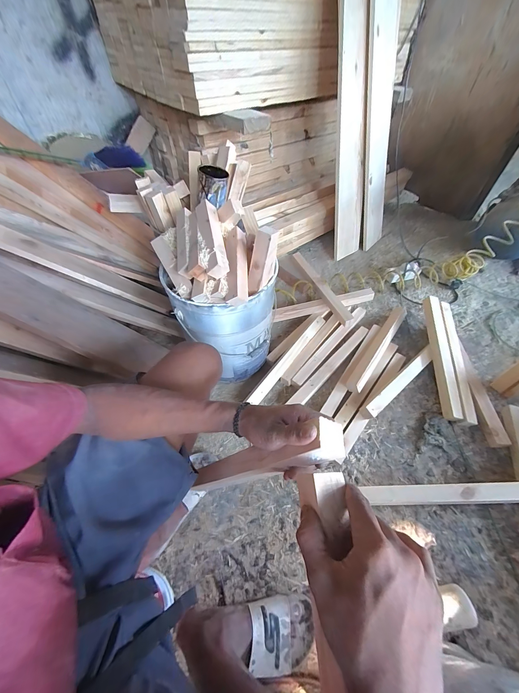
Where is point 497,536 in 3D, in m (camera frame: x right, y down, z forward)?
(0.541, 0.430, 0.580)

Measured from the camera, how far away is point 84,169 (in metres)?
0.933

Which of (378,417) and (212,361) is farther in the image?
(378,417)

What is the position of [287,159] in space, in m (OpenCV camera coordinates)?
(0.142, -0.944, 1.293)

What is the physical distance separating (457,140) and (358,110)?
78.7cm

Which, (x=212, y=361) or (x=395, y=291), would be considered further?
(x=395, y=291)

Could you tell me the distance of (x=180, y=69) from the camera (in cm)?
77.0

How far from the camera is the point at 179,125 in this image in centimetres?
108.7

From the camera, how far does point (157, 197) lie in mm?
687

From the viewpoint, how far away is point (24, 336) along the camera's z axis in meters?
0.641

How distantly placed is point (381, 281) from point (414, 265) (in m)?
0.147

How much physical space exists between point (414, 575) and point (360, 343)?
0.771m

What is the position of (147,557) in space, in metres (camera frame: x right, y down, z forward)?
(-0.231, 0.436, 0.529)

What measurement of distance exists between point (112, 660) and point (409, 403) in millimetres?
823

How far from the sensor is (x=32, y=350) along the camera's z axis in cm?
65.8

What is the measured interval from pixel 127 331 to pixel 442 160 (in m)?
1.893

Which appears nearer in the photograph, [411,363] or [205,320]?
[205,320]

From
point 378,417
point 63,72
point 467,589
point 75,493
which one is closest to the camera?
point 75,493

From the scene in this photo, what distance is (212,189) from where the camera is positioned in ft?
2.126

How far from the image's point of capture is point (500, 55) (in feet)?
3.721

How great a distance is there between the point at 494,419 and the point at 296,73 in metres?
1.384

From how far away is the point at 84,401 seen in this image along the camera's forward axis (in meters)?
0.350

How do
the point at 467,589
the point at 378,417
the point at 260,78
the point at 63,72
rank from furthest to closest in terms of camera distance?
the point at 63,72, the point at 260,78, the point at 378,417, the point at 467,589
